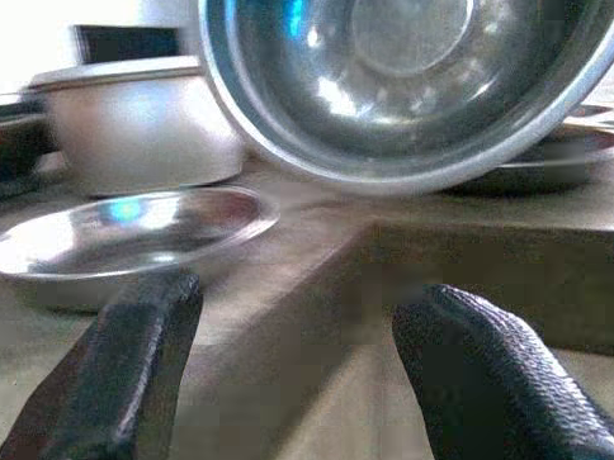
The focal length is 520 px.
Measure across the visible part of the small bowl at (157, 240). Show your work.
Real size ≈ 13.4 cm
Opposite edges: (4, 277), (277, 213)
Size in the image = √((277 − 4)² + (277 − 213)²) = 280 px
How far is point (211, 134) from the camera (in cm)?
48.8
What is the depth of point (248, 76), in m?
0.221
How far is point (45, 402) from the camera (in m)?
0.063
